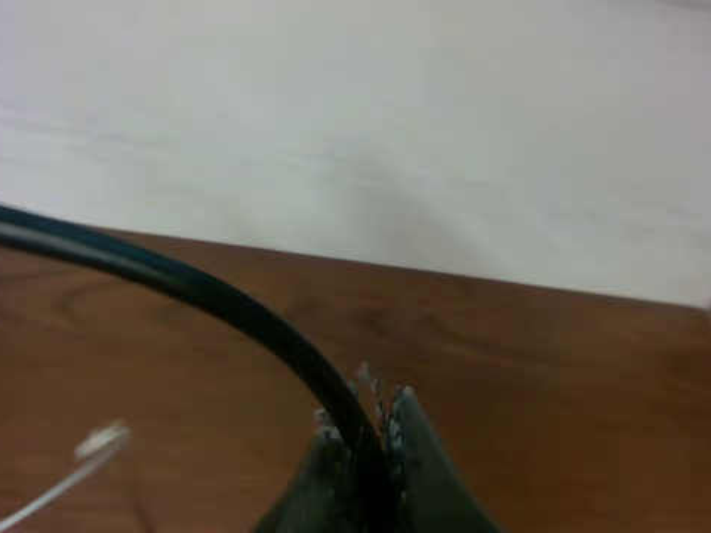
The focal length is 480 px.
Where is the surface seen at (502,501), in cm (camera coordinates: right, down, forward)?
(14.3, 22.7, 46.1)

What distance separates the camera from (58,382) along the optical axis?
0.467 m

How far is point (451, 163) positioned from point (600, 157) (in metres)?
0.144

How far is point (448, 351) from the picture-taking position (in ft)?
1.808

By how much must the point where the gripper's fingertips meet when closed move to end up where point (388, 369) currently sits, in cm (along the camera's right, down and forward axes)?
(3.5, 7.8, 43.1)

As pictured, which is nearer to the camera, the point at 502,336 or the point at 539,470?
the point at 539,470

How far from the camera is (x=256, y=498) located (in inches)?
17.02

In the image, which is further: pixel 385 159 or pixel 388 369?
pixel 388 369

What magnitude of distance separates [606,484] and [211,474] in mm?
393

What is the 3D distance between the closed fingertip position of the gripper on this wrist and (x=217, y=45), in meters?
0.386

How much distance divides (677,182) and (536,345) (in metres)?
0.232

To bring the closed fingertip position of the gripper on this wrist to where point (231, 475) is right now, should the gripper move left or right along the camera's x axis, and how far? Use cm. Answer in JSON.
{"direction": "left", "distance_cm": 11.4}

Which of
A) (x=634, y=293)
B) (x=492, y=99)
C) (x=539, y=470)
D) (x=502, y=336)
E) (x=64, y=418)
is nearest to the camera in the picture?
(x=492, y=99)

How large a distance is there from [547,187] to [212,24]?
1.150 feet

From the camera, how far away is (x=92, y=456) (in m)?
0.432

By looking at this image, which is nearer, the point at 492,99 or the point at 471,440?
the point at 492,99

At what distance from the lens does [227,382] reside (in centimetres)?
49.1

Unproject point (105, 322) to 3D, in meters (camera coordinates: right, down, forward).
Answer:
(-0.263, 0.059, 0.511)

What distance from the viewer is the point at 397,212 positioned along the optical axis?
1.759 ft

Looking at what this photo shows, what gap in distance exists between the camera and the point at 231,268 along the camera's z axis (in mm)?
575

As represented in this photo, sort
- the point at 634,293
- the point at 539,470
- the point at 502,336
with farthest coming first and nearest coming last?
the point at 634,293 → the point at 502,336 → the point at 539,470

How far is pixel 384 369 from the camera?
1.723 ft

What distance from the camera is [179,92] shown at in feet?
1.413

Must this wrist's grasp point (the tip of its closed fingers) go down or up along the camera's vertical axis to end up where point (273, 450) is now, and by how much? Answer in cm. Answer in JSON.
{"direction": "down", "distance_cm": 14.1}

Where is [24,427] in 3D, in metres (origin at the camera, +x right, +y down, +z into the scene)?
(-0.300, 0.146, 0.439)

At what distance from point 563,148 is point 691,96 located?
10.8 cm

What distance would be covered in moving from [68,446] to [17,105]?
31.8 cm
